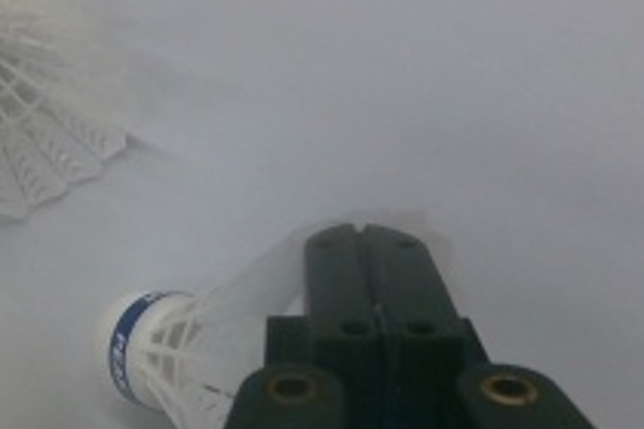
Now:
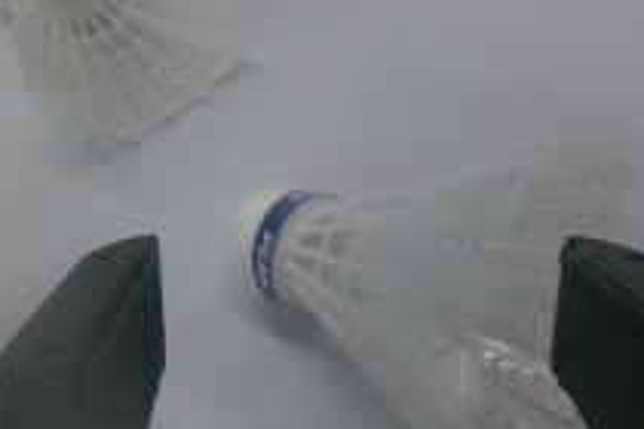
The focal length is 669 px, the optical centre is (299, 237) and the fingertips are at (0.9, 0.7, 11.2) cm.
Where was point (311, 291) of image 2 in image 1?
[158, 387]
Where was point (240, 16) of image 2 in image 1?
[134, 90]
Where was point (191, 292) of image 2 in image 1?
[67, 394]
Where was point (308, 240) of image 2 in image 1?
[156, 337]
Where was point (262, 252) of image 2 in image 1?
[116, 354]
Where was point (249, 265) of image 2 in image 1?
[108, 368]
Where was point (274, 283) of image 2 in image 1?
[130, 384]
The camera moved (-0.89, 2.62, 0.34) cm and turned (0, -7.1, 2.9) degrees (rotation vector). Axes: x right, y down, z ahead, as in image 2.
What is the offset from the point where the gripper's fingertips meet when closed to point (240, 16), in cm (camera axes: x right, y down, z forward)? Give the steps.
Same point in image 1: (134, 90)
Lens distortion: small
Without the rotation = (134, 90) rotated by (0, 7.1, -2.9) degrees = (213, 100)
Shift in y = 100 - 16 = 84 px
Pixels from centre = 100 - 237 = -137 px
Depth = (focal length · move down - pixels from centre · move ahead) / shift = (669 · 2.62 - (-137) · 0.34) / 84 = (1752.78 - (-46.58)) / 84 = 1799.36 / 84 = 21.4 cm
Right of the camera = (x - centre x) · depth / focal length = (240 - 299) · 21.4 / 669 = -1.9 cm
Down from the camera = (y - centre y) · depth / focal length = (16 - 237) · 21.4 / 669 = -7.1 cm
Offset = (right, down, depth) - fingertips = (-1.9, -7.1, 21.4) - (0.9, 0.7, 11.2) = (-2.8, -7.8, 10.2) cm
If I closed now, would that point be between the fingertips? no
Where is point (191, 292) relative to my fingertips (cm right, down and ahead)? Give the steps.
Same point in image 1: (67, 394)
Lens distortion: small
Without the rotation = (67, 394) rotated by (0, 7.1, -2.9) degrees = (164, 398)
Shift in y = 398 - 292 = 106 px
Pixels from centre = 398 - 237 = 161 px
Depth = (focal length · move down - pixels from centre · move ahead) / shift = (669 · 2.62 - 161 · 0.34) / 106 = (1752.78 - 54.74) / 106 = 1698.04 / 106 = 16.0 cm
Right of the camera = (x - centre x) · depth / focal length = (191 - 299) · 16.0 / 669 = -2.6 cm
Down from the camera = (y - centre y) · depth / focal length = (292 - 237) · 16.0 / 669 = 1.3 cm
Offset = (right, down, depth) - fingertips = (-2.6, 1.3, 16.0) - (0.9, 0.7, 11.2) = (-3.5, 0.6, 4.8) cm
If I closed now, would that point be between the fingertips? no
